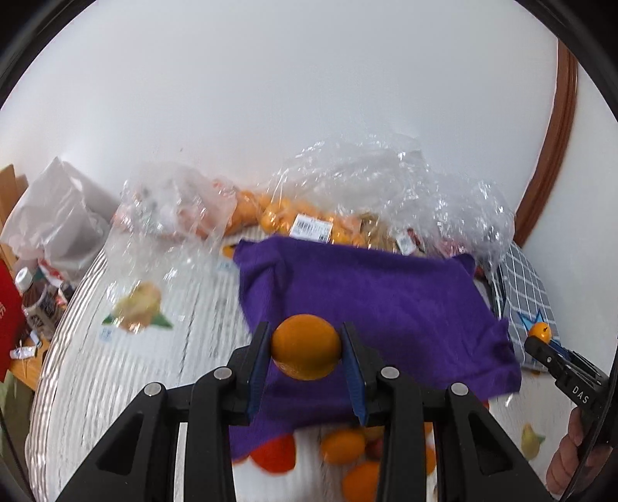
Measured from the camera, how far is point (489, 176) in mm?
426

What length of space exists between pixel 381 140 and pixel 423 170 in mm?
94

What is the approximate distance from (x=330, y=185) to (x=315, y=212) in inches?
2.11

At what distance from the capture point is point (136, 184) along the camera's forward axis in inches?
9.70

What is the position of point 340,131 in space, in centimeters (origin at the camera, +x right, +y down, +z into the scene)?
(6.1, -23.6, 36.0)

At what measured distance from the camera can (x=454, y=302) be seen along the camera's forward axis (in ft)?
1.050

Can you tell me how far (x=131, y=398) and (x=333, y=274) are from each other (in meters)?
0.277

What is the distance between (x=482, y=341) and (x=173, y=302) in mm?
400

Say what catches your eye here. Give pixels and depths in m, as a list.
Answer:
- orange [306, 346]: 0.104 m
- purple towel [386, 301]: 0.298 m

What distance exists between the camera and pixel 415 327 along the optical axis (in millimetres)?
274

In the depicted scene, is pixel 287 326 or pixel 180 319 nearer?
pixel 287 326

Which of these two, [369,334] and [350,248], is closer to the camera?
[369,334]

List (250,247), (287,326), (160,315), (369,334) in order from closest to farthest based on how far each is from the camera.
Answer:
(287,326) < (160,315) < (369,334) < (250,247)

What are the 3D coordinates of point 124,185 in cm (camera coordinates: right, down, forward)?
(-25.4, -11.6, 25.0)

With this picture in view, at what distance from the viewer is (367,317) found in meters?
0.273

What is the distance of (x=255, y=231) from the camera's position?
1.175ft

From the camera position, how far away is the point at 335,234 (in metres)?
0.345

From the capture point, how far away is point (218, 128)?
1.094 ft
